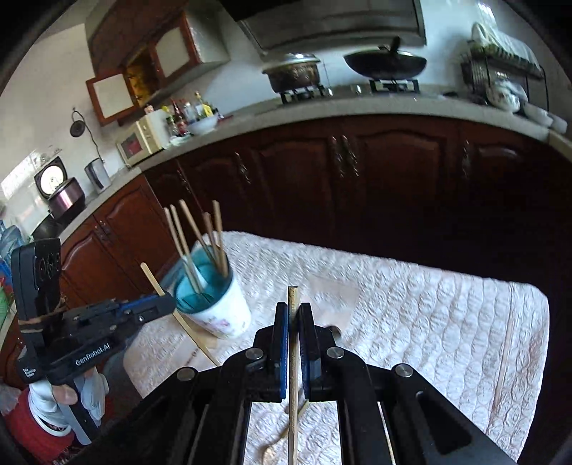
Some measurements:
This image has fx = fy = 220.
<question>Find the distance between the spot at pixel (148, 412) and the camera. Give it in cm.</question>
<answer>Looks like 4.5 cm.</answer>
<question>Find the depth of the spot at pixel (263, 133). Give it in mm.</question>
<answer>703 mm from the camera.</answer>
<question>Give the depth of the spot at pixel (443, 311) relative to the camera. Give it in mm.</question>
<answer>It's about 274 mm away.</answer>
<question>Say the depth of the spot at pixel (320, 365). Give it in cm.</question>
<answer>Close to 7.3 cm.</answer>
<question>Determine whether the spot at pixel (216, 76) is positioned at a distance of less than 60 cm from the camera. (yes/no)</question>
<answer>No</answer>
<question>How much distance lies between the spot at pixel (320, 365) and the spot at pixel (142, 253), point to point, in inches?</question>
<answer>About 56.9 in, straight-line.</answer>
